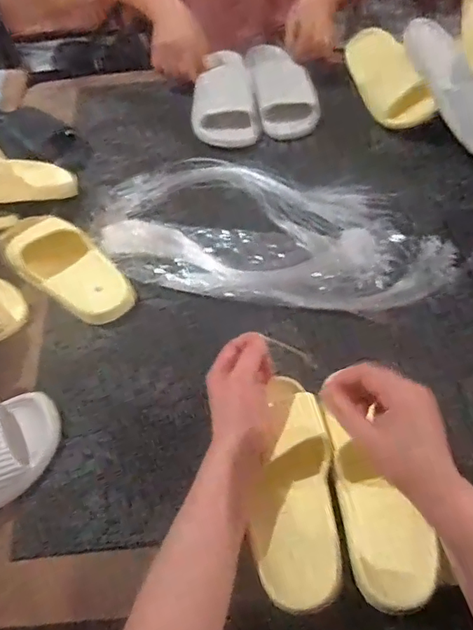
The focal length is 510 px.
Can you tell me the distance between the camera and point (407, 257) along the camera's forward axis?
2.331 ft

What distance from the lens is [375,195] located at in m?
0.807

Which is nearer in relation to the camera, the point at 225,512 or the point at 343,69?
the point at 225,512

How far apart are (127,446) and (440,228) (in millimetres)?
542

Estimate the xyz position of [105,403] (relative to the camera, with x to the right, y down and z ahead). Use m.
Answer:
(-0.158, 0.108, 0.605)

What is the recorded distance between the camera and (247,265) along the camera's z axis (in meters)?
0.716

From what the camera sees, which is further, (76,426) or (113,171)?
(113,171)

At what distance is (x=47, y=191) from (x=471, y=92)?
652 mm

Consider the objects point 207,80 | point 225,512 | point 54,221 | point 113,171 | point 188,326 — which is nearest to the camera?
point 225,512

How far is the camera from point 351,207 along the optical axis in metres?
0.784

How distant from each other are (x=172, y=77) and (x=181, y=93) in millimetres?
34

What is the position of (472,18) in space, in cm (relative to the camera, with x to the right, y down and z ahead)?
(40.0, -49.7, 91.2)

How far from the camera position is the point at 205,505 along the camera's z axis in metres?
0.433

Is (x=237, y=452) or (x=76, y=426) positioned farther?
(x=76, y=426)

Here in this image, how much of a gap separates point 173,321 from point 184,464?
0.199 metres

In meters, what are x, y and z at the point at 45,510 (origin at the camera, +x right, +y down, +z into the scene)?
(-0.203, 0.208, 0.523)

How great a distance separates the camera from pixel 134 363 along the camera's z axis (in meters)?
0.642

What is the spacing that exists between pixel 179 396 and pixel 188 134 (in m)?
0.508

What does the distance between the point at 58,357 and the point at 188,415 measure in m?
0.191

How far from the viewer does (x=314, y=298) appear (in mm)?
677

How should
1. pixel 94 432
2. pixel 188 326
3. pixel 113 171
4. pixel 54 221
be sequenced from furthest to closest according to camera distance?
pixel 113 171 → pixel 54 221 → pixel 188 326 → pixel 94 432

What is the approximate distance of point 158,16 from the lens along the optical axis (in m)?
0.944

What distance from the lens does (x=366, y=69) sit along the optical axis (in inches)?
38.35
